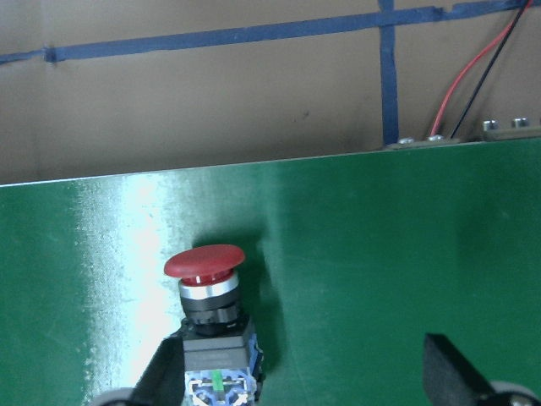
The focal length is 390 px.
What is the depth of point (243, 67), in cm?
27.1
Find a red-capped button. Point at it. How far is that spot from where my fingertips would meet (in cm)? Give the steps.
Where the fingertips would meet: at (301, 344), depth: about 16.0 cm
Red-capped button: at (209, 264), depth: about 18.8 cm
Forward = object depth - fingertip depth = 18.8 - 16.0 = 2.8 cm
Right of the fingertips: about -4.2 cm
Down from the fingertips: about -2.8 cm
Distance = sqrt(forward^2 + right^2 + down^2) = sqrt(2.8^2 + (-4.2)^2 + (-2.8)^2) = 5.8 cm
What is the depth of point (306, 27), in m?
0.264
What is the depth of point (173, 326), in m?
0.218
